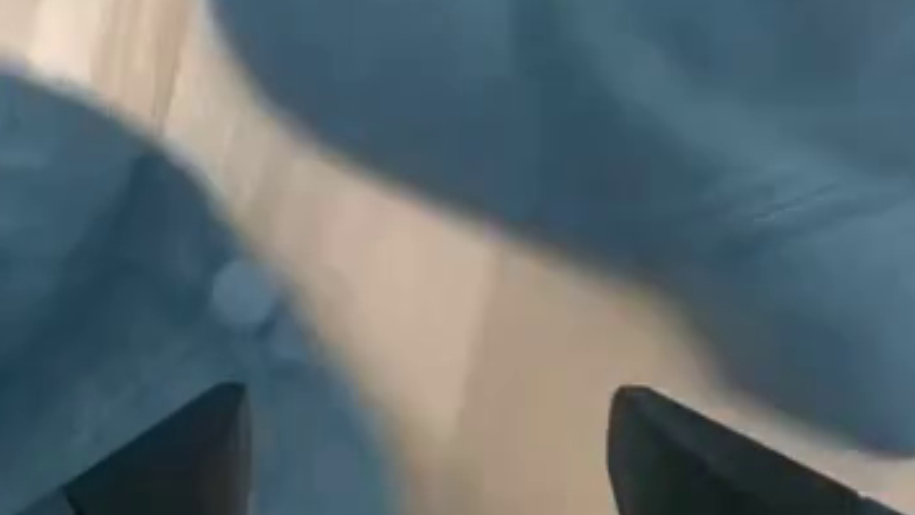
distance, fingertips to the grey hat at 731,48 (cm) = 12.4
